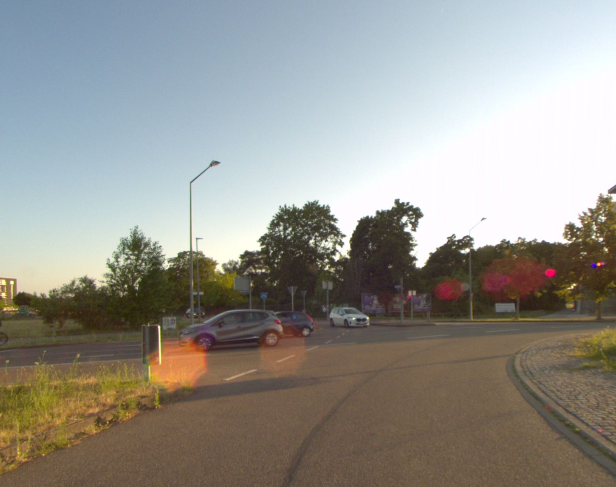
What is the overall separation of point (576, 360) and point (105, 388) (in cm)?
1066

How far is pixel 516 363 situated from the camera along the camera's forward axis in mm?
9228

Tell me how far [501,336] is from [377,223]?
3863cm

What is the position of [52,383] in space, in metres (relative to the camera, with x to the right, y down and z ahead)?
(-4.65, 2.58, 7.12)

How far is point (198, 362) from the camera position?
12.3 meters

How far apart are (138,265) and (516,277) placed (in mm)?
35917

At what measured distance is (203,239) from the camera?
37.6m

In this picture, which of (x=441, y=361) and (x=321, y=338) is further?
(x=321, y=338)

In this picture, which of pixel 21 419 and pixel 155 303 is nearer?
pixel 21 419

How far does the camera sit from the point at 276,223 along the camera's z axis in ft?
228

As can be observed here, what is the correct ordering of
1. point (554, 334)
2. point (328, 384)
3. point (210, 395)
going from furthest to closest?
point (554, 334), point (328, 384), point (210, 395)

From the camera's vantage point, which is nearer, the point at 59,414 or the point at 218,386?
the point at 59,414

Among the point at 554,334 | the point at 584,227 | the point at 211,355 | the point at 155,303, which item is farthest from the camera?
the point at 584,227

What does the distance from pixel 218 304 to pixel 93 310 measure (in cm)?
5207

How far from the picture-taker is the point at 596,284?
3738cm

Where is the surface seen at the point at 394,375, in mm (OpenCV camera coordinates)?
(2063, 3073, 8598)

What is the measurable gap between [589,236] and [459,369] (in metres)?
41.2

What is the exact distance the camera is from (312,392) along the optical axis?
718 centimetres

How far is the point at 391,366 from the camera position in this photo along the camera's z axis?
9.81 metres

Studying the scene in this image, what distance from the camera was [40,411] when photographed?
5.38 metres

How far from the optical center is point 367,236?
186ft

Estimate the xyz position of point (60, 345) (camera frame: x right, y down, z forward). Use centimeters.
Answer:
(-1204, 505, 1936)

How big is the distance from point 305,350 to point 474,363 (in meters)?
6.61
